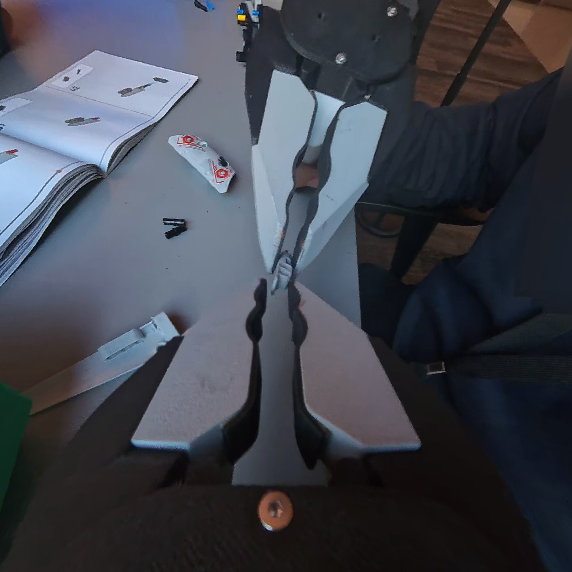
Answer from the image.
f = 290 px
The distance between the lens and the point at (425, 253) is 133 centimeters.
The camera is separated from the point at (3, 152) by 21 centimeters.
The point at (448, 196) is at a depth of 36 centimeters.
